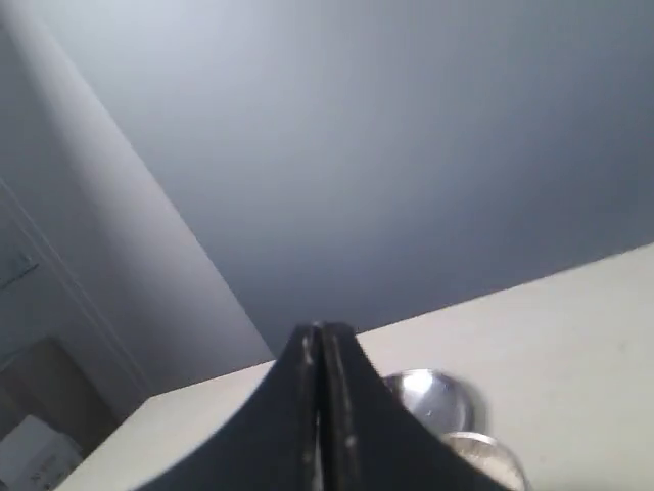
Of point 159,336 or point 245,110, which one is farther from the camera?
point 159,336

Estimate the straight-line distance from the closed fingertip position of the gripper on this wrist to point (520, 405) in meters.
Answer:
0.436

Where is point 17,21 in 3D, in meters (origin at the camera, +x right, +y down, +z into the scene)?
(-0.669, -0.440, 1.104)

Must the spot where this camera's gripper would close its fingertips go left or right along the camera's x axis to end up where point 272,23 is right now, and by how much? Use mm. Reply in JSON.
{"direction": "left", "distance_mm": 93}

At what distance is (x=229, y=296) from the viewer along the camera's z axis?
1203 mm

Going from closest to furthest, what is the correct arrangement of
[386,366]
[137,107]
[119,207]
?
[386,366], [137,107], [119,207]

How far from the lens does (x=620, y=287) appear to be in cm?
56.1

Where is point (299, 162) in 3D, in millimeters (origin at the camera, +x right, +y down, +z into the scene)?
(-50, -122, 984)

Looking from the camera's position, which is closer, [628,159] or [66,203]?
[628,159]

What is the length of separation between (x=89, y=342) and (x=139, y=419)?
44.6cm

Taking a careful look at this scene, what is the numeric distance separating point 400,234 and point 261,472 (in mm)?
911

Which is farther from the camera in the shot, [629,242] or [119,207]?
[119,207]

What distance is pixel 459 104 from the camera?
82.9 cm

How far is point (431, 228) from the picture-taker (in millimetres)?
929

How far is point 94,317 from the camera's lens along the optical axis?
1.424 meters

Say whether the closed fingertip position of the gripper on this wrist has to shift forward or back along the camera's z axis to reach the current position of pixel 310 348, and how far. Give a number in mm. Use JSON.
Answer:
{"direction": "back", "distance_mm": 20}

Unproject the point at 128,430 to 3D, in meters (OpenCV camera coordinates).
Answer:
(-0.434, 0.453, 1.118)

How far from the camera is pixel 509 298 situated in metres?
0.674

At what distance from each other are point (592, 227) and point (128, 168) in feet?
3.138

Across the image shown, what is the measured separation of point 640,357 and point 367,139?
570mm

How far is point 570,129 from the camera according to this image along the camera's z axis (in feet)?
2.552

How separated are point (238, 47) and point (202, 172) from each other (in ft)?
0.910

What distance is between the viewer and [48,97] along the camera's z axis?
3.831 feet

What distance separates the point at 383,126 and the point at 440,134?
0.333 feet

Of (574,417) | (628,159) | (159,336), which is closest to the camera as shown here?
(574,417)

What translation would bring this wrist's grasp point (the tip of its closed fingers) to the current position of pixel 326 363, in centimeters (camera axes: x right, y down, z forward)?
(0.1, -0.6, -2.5)

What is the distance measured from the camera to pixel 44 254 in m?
1.396
